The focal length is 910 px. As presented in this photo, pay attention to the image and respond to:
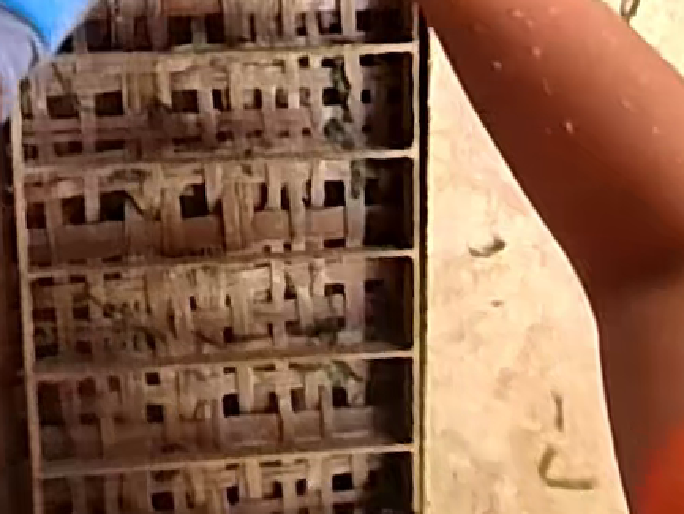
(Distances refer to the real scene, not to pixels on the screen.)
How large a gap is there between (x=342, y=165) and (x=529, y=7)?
0.661ft

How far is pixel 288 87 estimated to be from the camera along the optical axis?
532mm

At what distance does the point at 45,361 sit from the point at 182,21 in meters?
0.215

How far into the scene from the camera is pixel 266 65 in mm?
525

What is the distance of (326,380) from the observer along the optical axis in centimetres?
57.2

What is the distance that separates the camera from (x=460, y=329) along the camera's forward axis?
0.559 m

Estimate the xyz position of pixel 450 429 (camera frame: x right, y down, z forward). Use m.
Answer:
(0.061, 0.103, 0.573)

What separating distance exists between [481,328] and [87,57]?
0.919 feet

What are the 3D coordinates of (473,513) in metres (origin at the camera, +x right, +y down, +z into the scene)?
(0.075, 0.155, 0.586)

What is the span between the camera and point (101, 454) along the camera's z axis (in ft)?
1.756

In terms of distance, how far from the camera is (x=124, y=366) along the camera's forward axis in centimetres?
53.3

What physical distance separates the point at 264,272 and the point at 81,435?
146 millimetres

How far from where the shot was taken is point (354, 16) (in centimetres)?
53.2

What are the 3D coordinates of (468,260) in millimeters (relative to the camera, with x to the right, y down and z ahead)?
(70, 1, 552)

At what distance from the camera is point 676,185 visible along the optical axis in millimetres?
354

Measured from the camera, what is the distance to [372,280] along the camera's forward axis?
0.566 meters

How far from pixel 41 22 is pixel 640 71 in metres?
0.265

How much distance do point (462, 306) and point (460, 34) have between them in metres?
0.211
